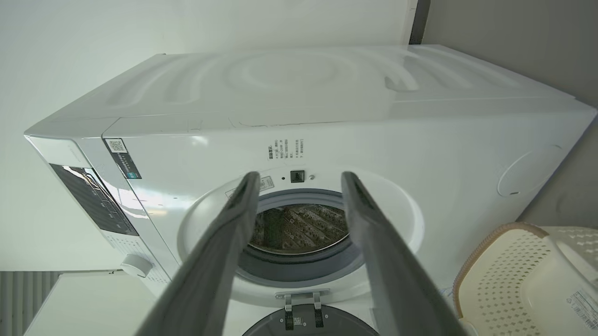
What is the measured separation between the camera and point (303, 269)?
0.614m

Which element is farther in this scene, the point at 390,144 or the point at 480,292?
the point at 480,292

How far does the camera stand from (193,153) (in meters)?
0.308

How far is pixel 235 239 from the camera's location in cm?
8.2

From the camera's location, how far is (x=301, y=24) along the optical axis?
0.766 meters

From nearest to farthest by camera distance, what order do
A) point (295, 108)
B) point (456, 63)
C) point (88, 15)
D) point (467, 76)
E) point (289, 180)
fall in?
point (295, 108) < point (289, 180) < point (467, 76) < point (456, 63) < point (88, 15)

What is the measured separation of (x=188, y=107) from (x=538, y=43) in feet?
2.170

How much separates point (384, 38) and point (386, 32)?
0.053ft

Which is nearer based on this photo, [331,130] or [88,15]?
[331,130]

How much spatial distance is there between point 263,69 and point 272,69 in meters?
0.020

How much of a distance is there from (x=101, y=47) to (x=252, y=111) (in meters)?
0.786

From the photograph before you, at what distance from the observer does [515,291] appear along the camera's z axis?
482mm

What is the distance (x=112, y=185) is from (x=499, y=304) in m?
0.780

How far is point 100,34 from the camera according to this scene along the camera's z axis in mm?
723

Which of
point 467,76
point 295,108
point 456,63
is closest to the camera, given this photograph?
point 295,108

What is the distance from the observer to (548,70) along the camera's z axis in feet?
1.369

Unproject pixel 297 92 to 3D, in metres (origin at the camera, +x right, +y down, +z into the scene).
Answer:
(0.000, -0.121, 0.390)

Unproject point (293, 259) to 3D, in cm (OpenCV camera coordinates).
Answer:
(-1.4, 26.8, 64.9)

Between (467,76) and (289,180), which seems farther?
(467,76)

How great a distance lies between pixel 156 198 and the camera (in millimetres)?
351

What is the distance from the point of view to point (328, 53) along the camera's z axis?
65.3 centimetres

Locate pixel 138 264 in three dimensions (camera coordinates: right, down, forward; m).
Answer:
(-0.321, 0.203, 0.456)

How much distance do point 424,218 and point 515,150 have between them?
179 millimetres
